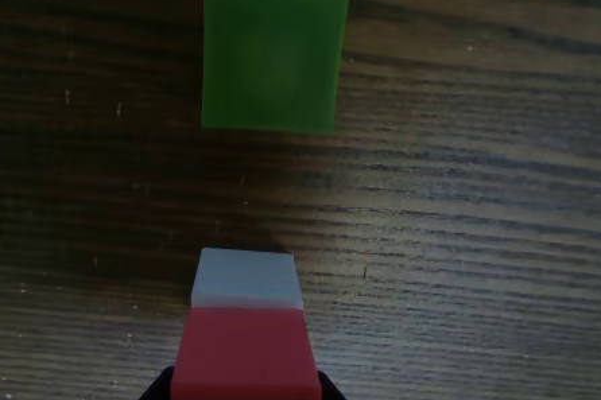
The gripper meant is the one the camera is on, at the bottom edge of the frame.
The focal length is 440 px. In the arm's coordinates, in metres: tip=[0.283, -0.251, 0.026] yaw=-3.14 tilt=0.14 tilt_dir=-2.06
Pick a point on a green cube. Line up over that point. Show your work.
Green cube: at (274, 59)
Spot straight below the gripper: (239, 396)
Offset right in the picture ≈ 0.007 m
Offset up in the picture ≈ 0.070 m
Picture right, in the arm's axes = (cos(yaw), sin(yaw)) = (cos(-3.14), sin(-3.14)) = (-1.000, -0.002)
Picture up, in the arm's axes = (-sin(yaw), cos(yaw)) = (0.002, -1.000)
Move = offset right × picture right + offset up × picture up = 0.007 × (-1.000, -0.002) + 0.070 × (0.002, -1.000) = (-0.007, -0.070) m
Goal = tip + move = (0.283, -0.251) + (-0.007, -0.070) = (0.276, -0.321) m
Length of the move = √((-0.007)² + (-0.070)²) = 0.070 m
Already lined up (within 0.02 m)? 0.070 ≥ 0.02, so no
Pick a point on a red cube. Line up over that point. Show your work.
Red cube: at (245, 356)
Spot straight below the gripper: (239, 396)
Offset right in the picture ≈ 0.001 m
Offset up in the picture ≈ 0.017 m
Picture right, in the arm's axes = (cos(yaw), sin(yaw)) = (cos(-3.14), sin(-3.14)) = (-1.000, -0.002)
Picture up, in the arm's axes = (-sin(yaw), cos(yaw)) = (0.002, -1.000)
Move = offset right × picture right + offset up × picture up = 0.001 × (-1.000, -0.002) + 0.017 × (0.002, -1.000) = (-0.001, -0.017) m
Goal = tip + move = (0.283, -0.251) + (-0.001, -0.017) = (0.282, -0.268) m
Length of the move = √((-0.001)² + (-0.017)²) = 0.017 m
Already lined up (within 0.02 m)? 0.017 < 0.02, so yes
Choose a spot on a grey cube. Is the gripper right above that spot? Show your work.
Grey cube: at (245, 278)
Spot straight below the gripper: (239, 396)
Offset right in the picture ≈ 0.002 m
Offset up in the picture ≈ 0.019 m
Picture right, in the arm's axes = (cos(yaw), sin(yaw)) = (cos(-3.14), sin(-3.14)) = (-1.000, -0.002)
Picture up, in the arm's axes = (-sin(yaw), cos(yaw)) = (0.002, -1.000)
Move = offset right × picture right + offset up × picture up = 0.002 × (-1.000, -0.002) + 0.019 × (0.002, -1.000) = (-0.002, -0.019) m
Goal = tip + move = (0.283, -0.251) + (-0.002, -0.019) = (0.281, -0.270) m
Length of the move = √((-0.002)² + (-0.019)²) = 0.019 m
Lined up (within 0.02 m)? 0.019 < 0.02, so yes
